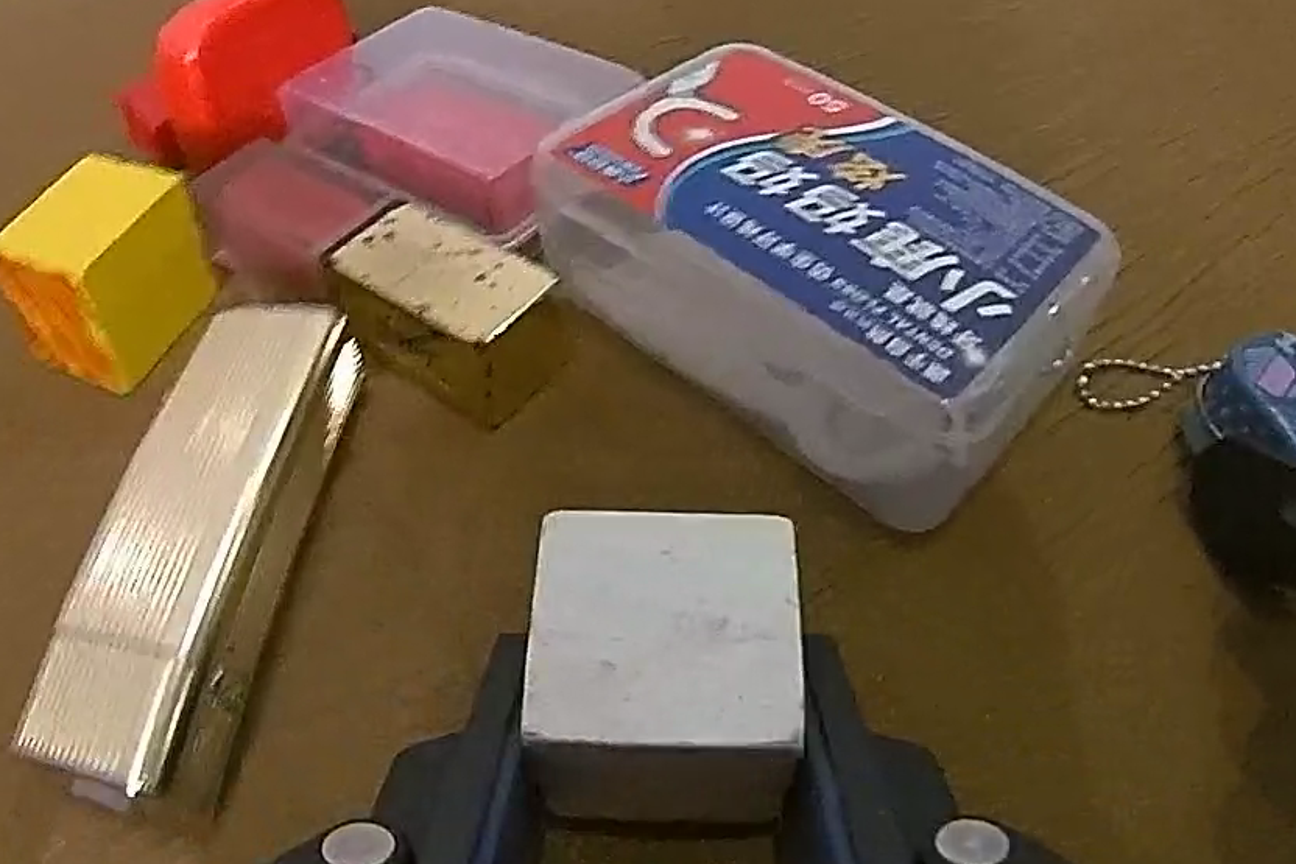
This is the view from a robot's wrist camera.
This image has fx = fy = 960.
- If the long gold bar were pulled directly toward the white cube at [667, 642], would it move to the right or left in the image?
- Right
- If the yellow cube at [106, 265] got shoved toward the gold block at [449, 304], would it move to the right from the camera's view?
- Yes
- If someone said the yellow cube at [106, 265] is farther from the camera than the white cube at [667, 642], would they be right or wrong?
- Right
- In a list sorted by decreasing x-coordinate, would an object exactly at the image centre come after or before the long gold bar?
- Before
- Bucketing x into two bins where bin 0 is the left half, which does the yellow cube at [106, 265] fall in, column 1 or column 0?
- Column 0
- Rotate this image 180 degrees: would the long gold bar then appear higher than the gold block at [449, 304]?
- Yes
